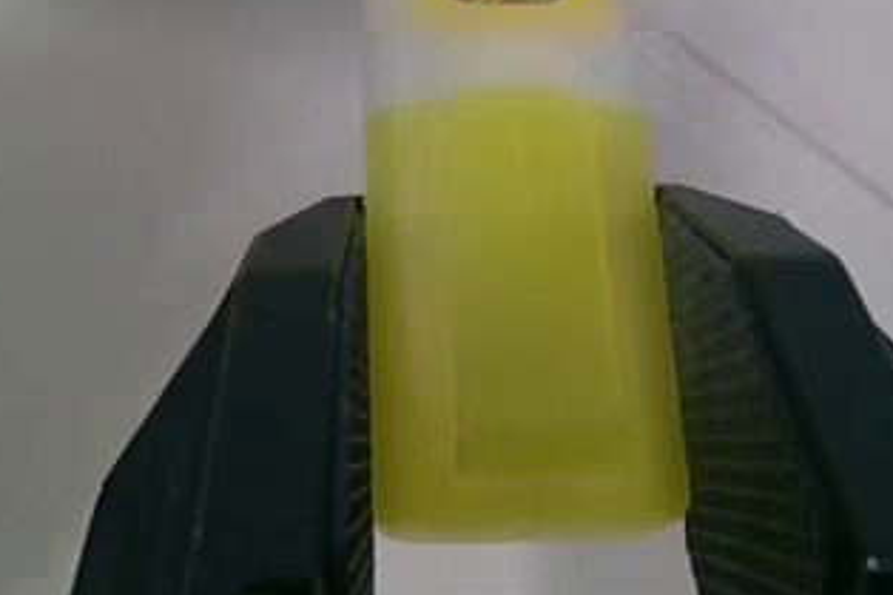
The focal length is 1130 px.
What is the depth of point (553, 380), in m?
0.085
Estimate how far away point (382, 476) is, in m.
0.084
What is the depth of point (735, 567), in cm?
7.4
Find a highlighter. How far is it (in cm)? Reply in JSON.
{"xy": [510, 200], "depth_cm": 9.1}
